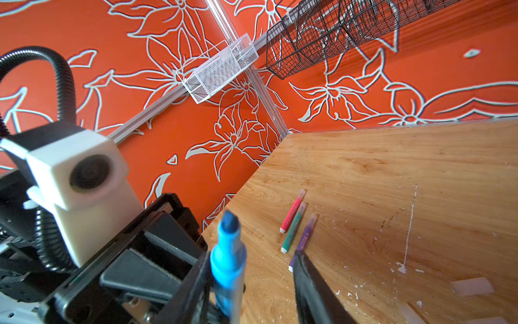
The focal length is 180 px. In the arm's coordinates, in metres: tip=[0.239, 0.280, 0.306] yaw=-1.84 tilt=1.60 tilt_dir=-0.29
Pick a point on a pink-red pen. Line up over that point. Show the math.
Pink-red pen: pixel (292, 212)
Spot straight below the gripper: below the picture
Error right in the picture ≈ -0.041 m
Error up in the picture ≈ 0.323 m
Picture right, in the arm's axes = (cos(yaw), sin(yaw)) = (cos(-1.84), sin(-1.84)) = (-0.266, -0.964)
Picture up, in the arm's axes = (-sin(yaw), cos(yaw)) = (0.964, -0.266)
Move = error right * picture right + error up * picture up = -0.041 * (-0.266, -0.964) + 0.323 * (0.964, -0.266) = (0.322, -0.046) m
New position = tip + move = (0.239, 0.280) + (0.322, -0.046) = (0.561, 0.234) m
Distance to move = sqrt(0.322^2 + (-0.046)^2) = 0.325 m
Lined up before moving (within 0.02 m)? 0.325 >= 0.02, so no
